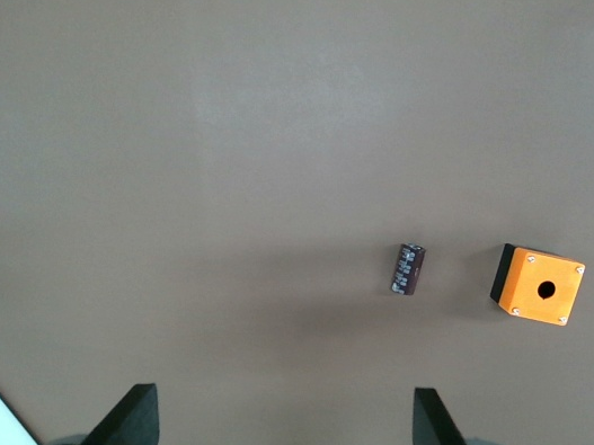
Please report how much more distance separates the camera from point x=86, y=414 than from point x=534, y=183. Answer in m. 0.088m
Please report how much more distance separates the camera from point x=112, y=251 than from the orange box near x=539, y=285. Answer in m. 0.094m
From the viewpoint of this shot, is point x=140, y=270 under 1.3m away? yes
the depth at point x=50, y=38 (m)? 0.555m
I want to know how far point x=478, y=408 is from the camera. Answer in m. 0.587m
For the log: distance between point x=112, y=251 and the orange box near x=539, y=285 (m)? 0.539m
